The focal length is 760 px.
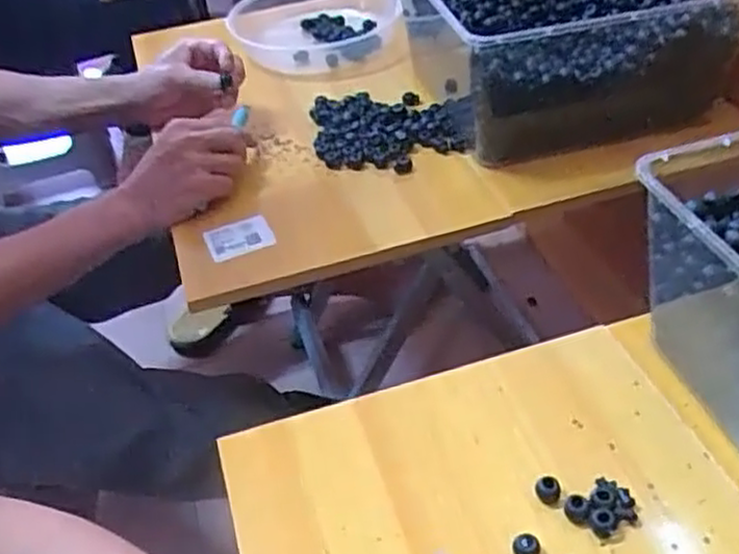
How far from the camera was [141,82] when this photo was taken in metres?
0.83

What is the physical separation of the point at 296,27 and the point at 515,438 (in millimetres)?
762

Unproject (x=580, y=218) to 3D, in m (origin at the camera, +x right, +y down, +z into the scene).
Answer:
(0.366, -0.102, 1.322)

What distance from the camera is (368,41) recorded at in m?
0.94

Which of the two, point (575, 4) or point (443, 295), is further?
point (443, 295)

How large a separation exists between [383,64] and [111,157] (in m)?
0.94

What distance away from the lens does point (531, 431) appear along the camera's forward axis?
0.51 m

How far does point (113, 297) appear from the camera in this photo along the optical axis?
99.0 centimetres

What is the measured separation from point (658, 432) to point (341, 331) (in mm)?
776

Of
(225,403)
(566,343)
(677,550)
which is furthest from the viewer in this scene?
(225,403)

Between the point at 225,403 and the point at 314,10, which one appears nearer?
the point at 225,403

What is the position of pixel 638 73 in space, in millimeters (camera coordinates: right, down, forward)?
(262, -198, 742)

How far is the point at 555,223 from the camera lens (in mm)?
1353

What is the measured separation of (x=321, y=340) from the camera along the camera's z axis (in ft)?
4.06

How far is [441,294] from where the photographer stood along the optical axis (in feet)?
4.16

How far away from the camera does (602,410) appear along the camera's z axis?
51.8cm

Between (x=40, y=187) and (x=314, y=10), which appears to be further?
(x=40, y=187)

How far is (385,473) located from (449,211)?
0.36 metres

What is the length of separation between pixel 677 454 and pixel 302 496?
24.0 cm

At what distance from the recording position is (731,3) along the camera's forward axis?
69.5 centimetres

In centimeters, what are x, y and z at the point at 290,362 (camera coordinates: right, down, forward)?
(-13.1, 14.3, 127.2)

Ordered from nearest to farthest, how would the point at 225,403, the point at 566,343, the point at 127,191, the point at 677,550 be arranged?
the point at 677,550, the point at 566,343, the point at 127,191, the point at 225,403

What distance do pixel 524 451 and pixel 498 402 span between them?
0.04 meters
